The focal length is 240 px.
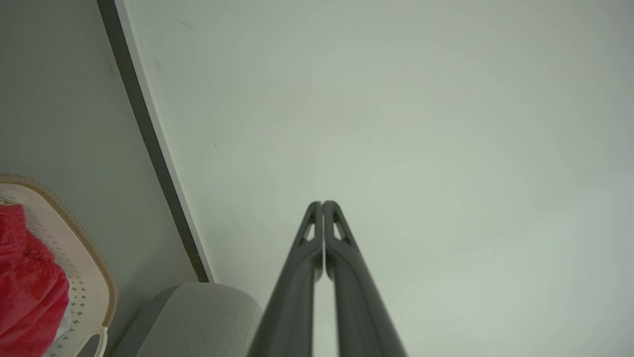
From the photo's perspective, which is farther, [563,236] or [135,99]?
[563,236]

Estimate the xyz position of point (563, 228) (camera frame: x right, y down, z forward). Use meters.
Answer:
(0.787, 0.125, 0.748)

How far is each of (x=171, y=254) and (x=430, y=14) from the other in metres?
0.975

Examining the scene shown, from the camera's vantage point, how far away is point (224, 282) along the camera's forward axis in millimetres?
976

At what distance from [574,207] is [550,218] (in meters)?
0.072

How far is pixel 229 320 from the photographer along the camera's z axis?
58.8 centimetres

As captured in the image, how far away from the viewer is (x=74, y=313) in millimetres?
386

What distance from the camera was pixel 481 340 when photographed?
1130 mm

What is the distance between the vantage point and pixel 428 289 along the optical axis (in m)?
0.950

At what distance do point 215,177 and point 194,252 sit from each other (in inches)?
13.58

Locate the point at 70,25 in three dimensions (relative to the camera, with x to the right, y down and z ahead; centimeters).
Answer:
(-48.9, -32.4, 44.4)

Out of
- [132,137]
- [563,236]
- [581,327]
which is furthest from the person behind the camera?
[581,327]

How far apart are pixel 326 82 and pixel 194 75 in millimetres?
315

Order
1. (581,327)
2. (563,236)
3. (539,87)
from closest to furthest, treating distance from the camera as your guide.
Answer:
(539,87), (563,236), (581,327)

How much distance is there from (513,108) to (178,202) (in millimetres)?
966

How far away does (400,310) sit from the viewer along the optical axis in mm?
1026

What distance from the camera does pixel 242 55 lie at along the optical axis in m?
0.552

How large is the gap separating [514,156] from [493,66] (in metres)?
0.254

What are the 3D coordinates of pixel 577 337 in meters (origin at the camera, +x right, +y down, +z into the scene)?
(1.256, 0.720, 1.091)

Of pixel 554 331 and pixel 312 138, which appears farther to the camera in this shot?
pixel 554 331

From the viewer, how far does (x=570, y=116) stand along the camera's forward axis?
1.879ft

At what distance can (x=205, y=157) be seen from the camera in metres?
0.689

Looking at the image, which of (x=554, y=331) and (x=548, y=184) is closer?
(x=548, y=184)
